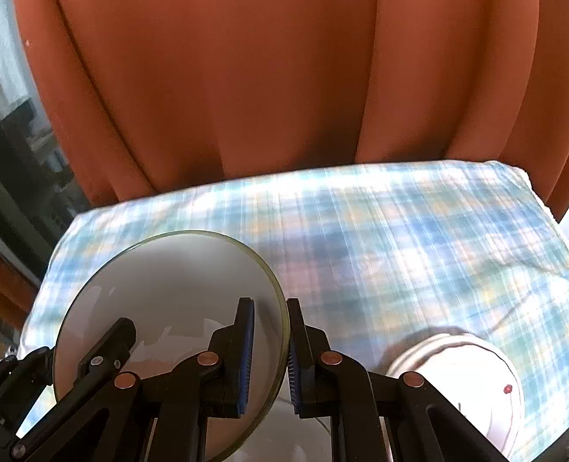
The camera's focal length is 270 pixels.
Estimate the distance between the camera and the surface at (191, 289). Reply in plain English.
The surface at (191, 289) sits 13.0 centimeters from the camera.

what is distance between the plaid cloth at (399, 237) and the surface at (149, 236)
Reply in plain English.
Straight-line distance, the plaid cloth at (399, 237) to the surface at (149, 236): 42.6 centimeters.

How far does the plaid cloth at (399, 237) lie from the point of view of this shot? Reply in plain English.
The z-distance from the camera to the plaid cloth at (399, 237) is 39.9 centimeters.

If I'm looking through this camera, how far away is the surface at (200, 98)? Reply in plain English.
From the lens, the surface at (200, 98) is about 38.2 centimeters away.

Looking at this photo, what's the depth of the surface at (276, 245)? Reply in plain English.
The z-distance from the camera to the surface at (276, 245) is 40.7 centimeters.

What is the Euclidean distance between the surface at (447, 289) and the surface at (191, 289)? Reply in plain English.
distance from the surface at (447, 289) to the surface at (191, 289) is roughly 34.9 centimeters

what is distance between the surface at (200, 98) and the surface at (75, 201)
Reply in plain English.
The estimated distance from the surface at (75, 201) to the surface at (200, 98) is 176.7 centimeters.

